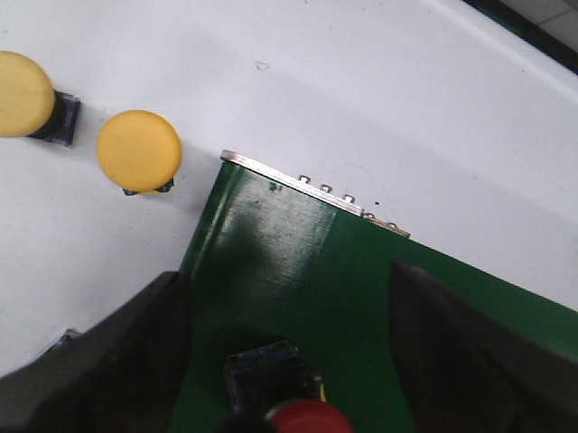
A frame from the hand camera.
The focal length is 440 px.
What's the z-distance of the red button near x=302, y=418 from the camera? 0.168 m
distance from camera to the point at x=122, y=262? 0.274 m
Distance of the green belt near x=272, y=244 from the lens? 0.229 m
Find the real distance, not the image one, between the red button near x=302, y=418 and the green belt near x=272, y=244. 0.086 m
Is the point at x=109, y=211 more distant from the camera than 0.6 m? Answer yes or no. no
the depth at the point at x=160, y=400? 0.096 m
